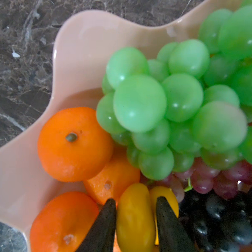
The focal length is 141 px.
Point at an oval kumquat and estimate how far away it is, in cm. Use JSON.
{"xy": [135, 220], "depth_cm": 8.0}
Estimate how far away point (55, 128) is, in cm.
7.8
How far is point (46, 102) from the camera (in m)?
0.142
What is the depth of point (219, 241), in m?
0.103
